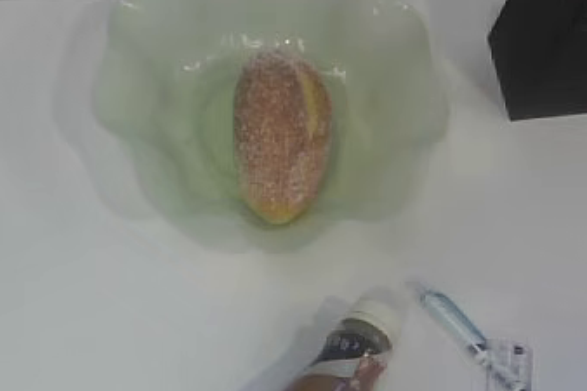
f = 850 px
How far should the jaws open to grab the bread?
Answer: 58 mm
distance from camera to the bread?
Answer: 510 mm
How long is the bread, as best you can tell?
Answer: 106 mm
